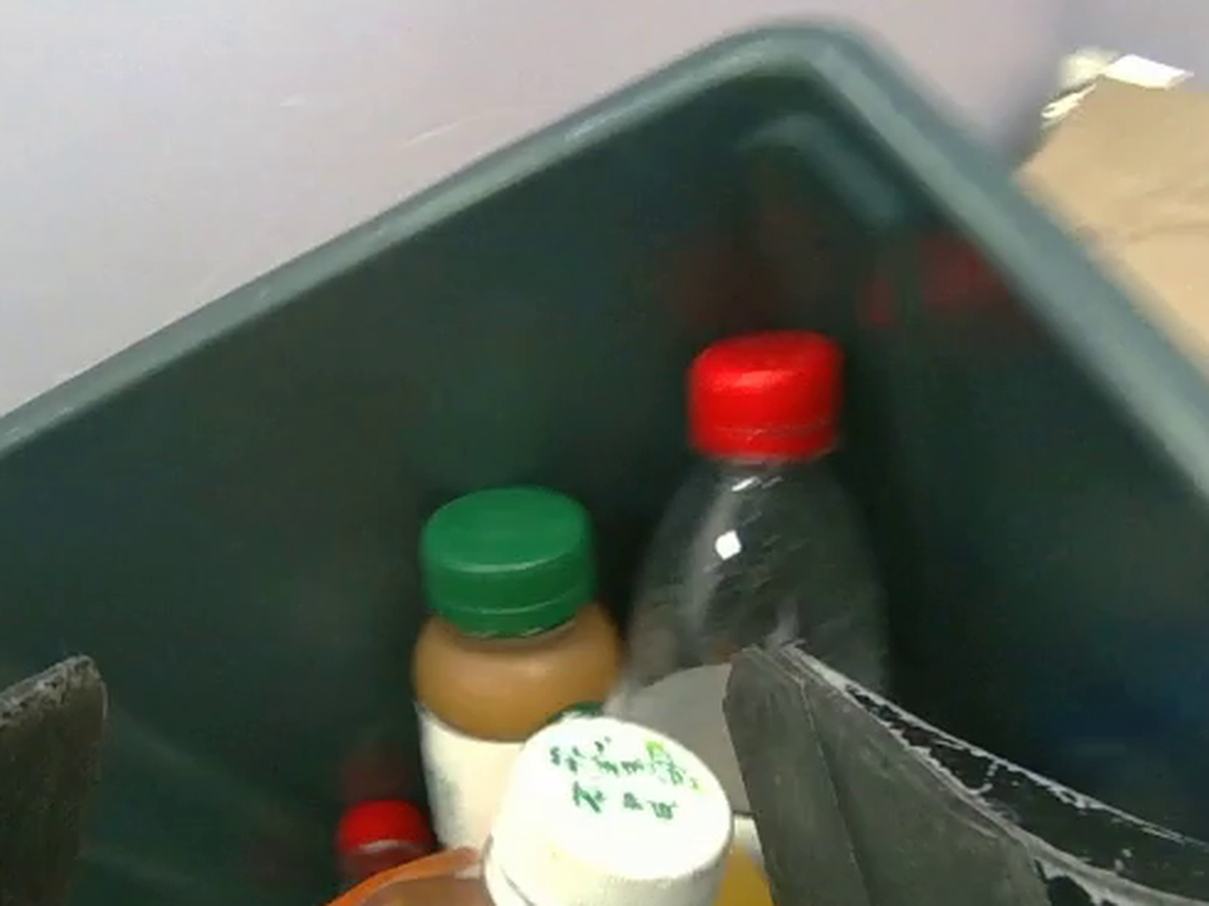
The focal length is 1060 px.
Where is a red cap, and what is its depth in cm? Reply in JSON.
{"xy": [762, 386], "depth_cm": 22.5}
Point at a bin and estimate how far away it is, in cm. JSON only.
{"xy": [689, 241], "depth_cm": 22.0}
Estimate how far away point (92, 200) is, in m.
0.292
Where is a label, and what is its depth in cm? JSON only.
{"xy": [465, 762], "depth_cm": 25.9}
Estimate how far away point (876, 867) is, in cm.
10.0
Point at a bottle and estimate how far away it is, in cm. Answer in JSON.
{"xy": [517, 656], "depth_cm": 25.1}
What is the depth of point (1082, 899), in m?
0.068
